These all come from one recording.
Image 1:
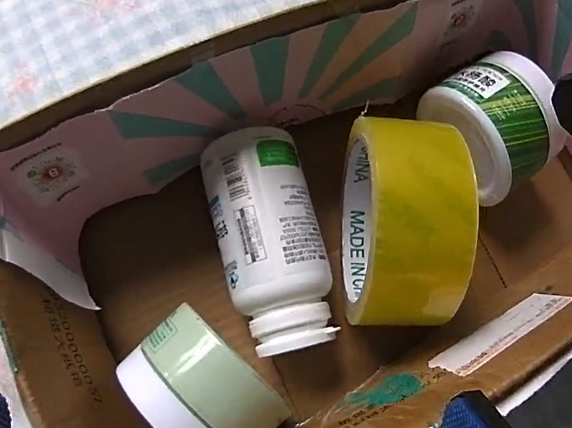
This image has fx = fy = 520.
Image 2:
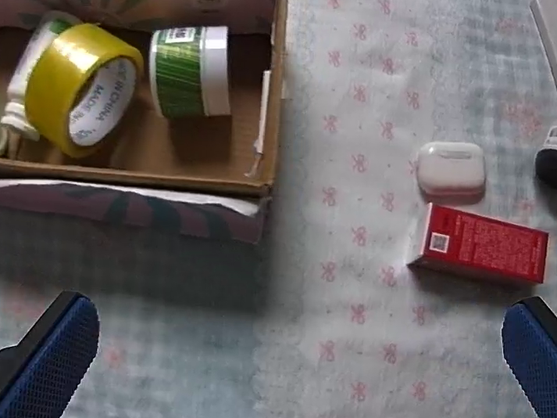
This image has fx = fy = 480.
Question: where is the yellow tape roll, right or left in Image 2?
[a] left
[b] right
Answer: [a] left

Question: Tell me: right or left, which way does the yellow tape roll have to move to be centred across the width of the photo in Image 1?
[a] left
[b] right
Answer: [a] left

